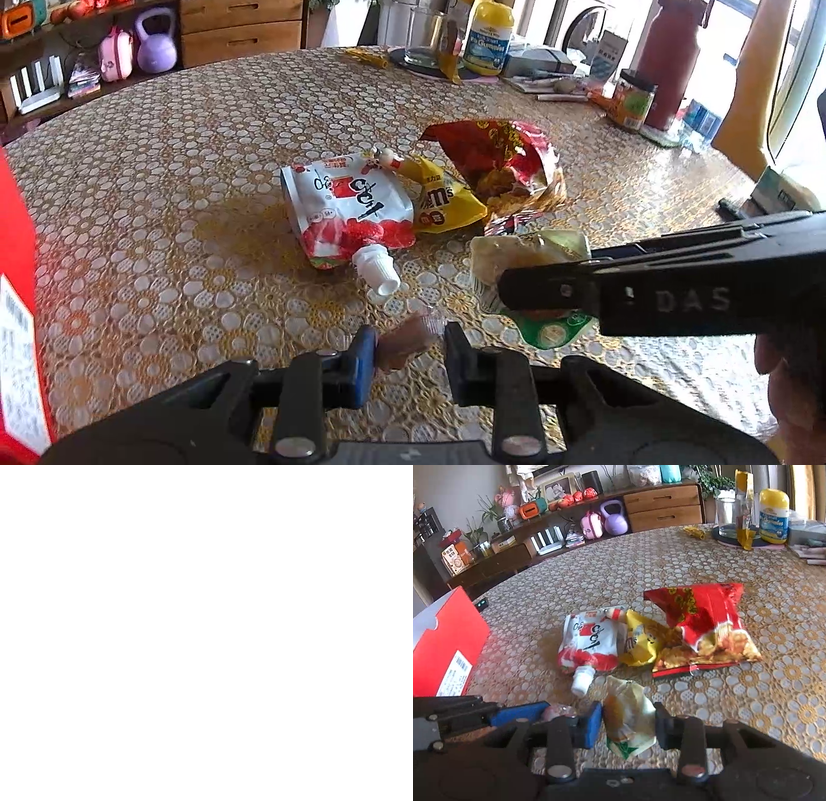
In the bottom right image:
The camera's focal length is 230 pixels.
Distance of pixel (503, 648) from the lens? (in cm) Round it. 33 centimeters
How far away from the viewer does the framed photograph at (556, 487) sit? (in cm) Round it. 159 centimeters
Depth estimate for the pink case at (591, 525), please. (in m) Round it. 1.53 meters
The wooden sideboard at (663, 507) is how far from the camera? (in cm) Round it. 135 centimeters
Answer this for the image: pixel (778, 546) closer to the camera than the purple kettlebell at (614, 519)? yes
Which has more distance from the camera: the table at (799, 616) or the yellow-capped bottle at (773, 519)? the yellow-capped bottle
